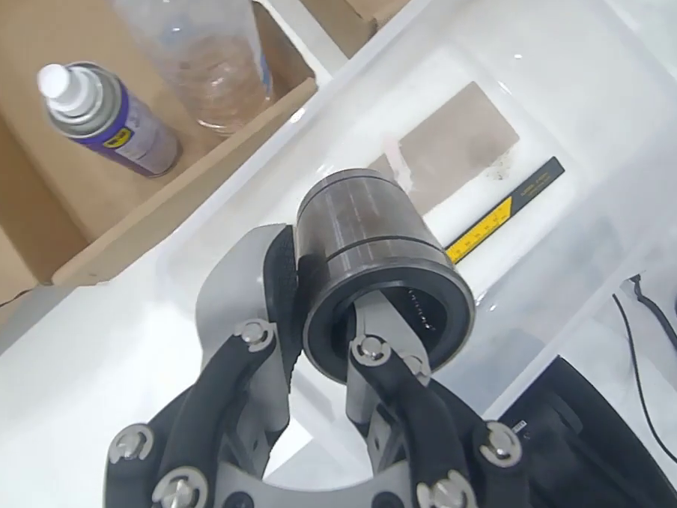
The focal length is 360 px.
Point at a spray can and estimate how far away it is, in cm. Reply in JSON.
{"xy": [88, 103], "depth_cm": 18.1}
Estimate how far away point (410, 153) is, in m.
0.288
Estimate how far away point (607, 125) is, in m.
0.291
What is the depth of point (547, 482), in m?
0.684
